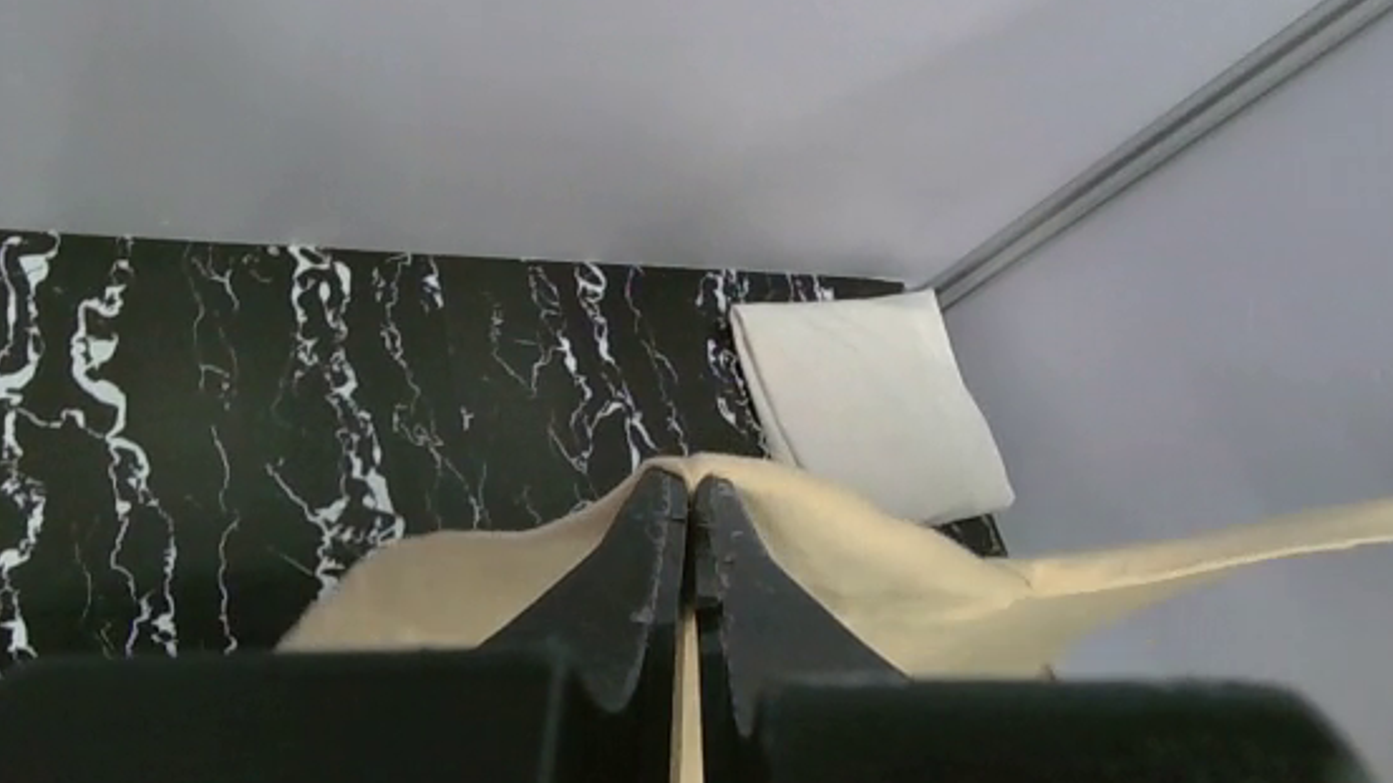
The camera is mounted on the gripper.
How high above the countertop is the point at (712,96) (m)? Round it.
It's 0.21 m up.
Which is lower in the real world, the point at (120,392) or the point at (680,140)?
The point at (120,392) is lower.
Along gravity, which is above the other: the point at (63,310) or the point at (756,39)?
It's the point at (756,39).
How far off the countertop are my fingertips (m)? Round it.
The tips are 0.48 m up.
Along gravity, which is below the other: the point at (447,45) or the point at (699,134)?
The point at (699,134) is lower.
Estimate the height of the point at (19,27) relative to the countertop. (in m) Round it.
It's 0.17 m up.
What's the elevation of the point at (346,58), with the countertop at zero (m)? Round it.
Its height is 0.19 m.
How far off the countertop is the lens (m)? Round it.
The camera is at 0.60 m.
